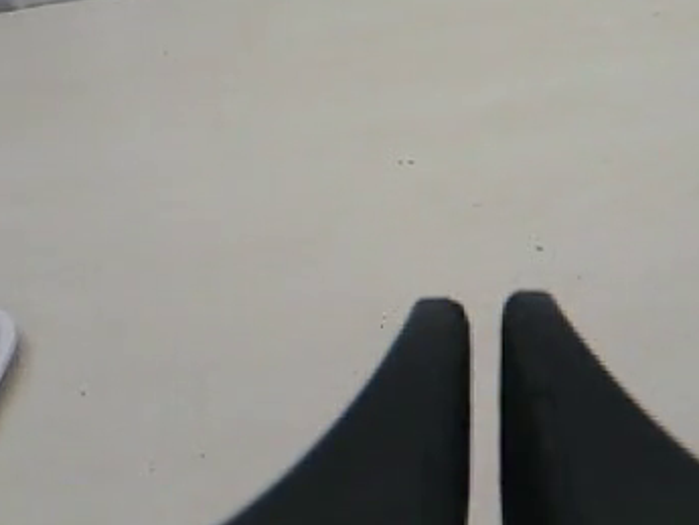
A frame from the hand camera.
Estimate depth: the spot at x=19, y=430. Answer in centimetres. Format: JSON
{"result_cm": 41}

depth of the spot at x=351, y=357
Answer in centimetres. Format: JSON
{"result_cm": 39}

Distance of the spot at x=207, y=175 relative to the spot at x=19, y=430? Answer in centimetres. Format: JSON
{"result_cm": 16}

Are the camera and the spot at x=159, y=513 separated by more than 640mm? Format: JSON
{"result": false}

